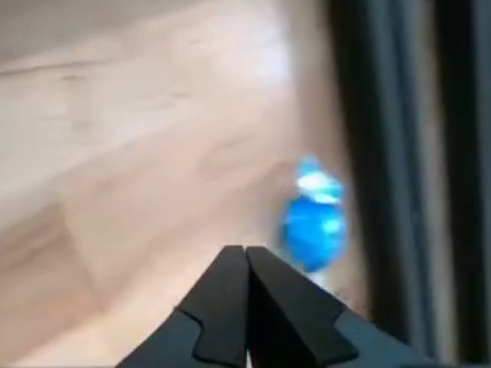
- depth reading for the blue lollipop: 6 in
